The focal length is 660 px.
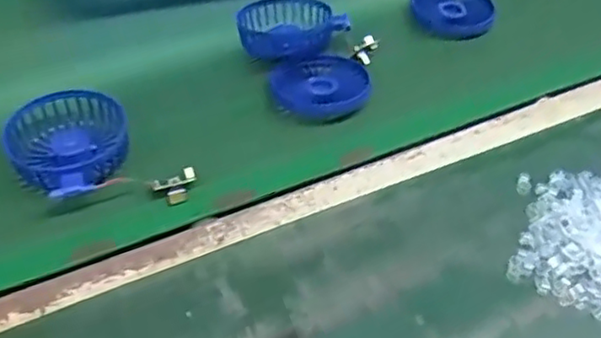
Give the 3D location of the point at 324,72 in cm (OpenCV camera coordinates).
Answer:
(2.2, -8.6, 58.5)

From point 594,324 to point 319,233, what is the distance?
18.7cm

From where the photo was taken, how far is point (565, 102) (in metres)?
0.564

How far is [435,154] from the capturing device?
521 millimetres

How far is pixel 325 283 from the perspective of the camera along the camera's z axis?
0.427m

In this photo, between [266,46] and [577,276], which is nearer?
[577,276]

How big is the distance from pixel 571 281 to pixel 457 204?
94 mm

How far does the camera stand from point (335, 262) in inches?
17.23

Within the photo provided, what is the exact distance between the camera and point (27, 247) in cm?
79.5

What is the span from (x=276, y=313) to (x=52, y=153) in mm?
219

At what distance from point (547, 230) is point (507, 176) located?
0.061 meters

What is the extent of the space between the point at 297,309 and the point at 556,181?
226 mm

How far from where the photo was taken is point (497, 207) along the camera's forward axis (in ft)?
1.584

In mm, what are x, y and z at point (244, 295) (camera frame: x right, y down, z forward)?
(-36, 80, 420)

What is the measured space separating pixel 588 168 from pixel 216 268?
0.295m

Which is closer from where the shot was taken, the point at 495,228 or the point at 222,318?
the point at 222,318

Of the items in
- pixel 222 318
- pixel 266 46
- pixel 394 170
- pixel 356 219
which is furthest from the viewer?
pixel 266 46

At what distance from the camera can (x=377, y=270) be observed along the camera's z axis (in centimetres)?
43.5

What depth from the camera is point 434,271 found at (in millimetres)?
438

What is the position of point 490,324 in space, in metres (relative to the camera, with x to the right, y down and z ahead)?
(0.120, 0.098, 0.415)

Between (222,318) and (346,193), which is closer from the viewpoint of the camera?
(222,318)

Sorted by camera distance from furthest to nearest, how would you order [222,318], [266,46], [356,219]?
[266,46] → [356,219] → [222,318]

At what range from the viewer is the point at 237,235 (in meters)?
0.461
